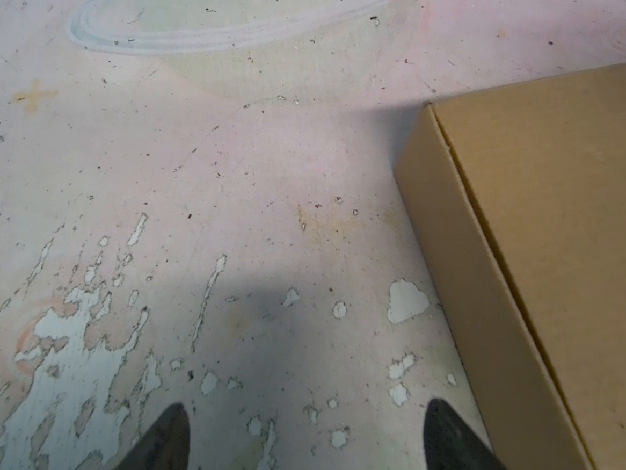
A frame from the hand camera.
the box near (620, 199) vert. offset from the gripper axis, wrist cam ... Up by 1 inch
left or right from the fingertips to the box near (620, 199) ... Right
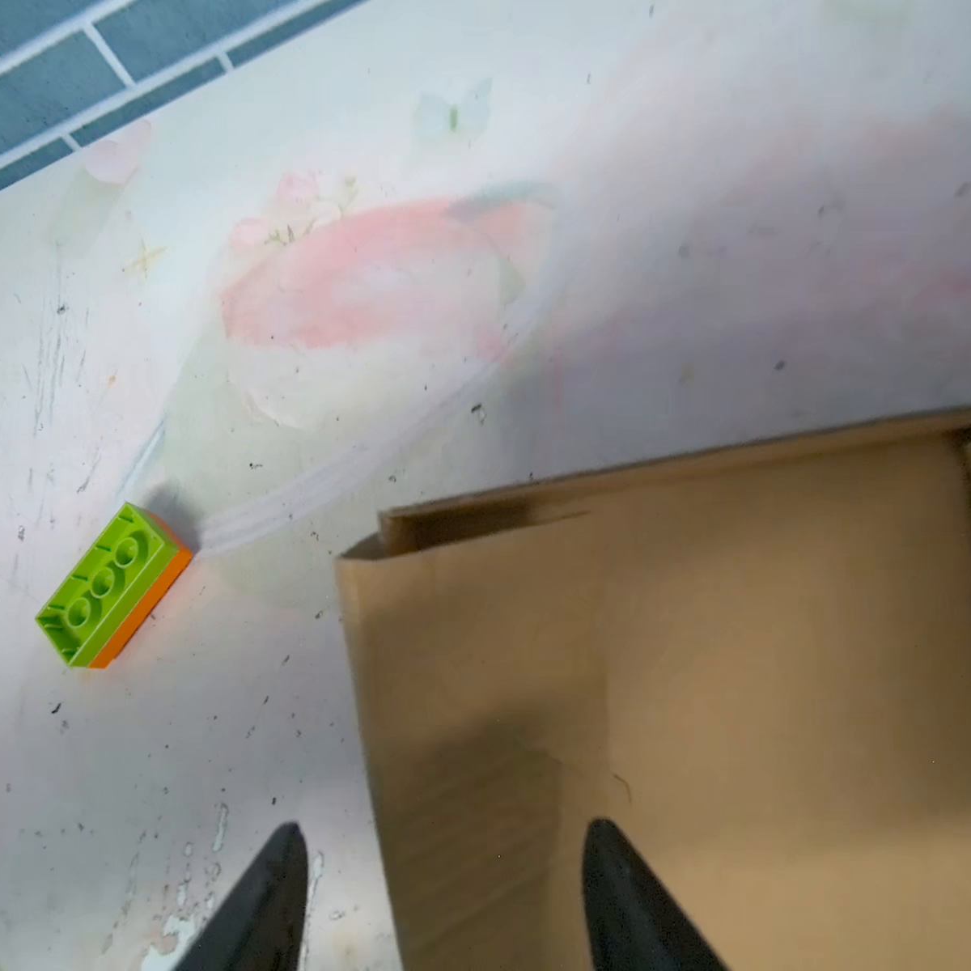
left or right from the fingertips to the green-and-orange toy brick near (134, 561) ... Left
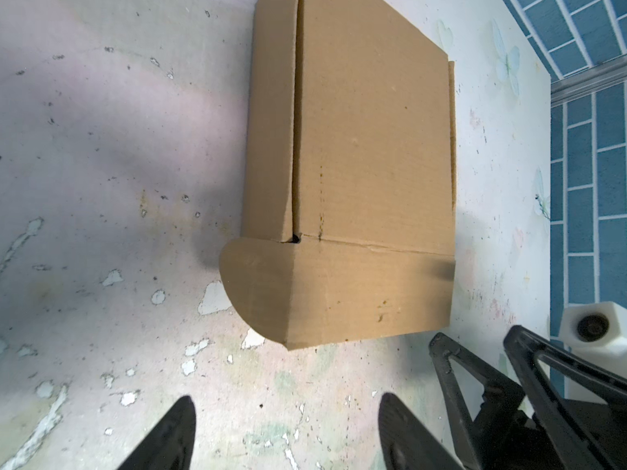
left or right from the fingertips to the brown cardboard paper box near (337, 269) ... Right
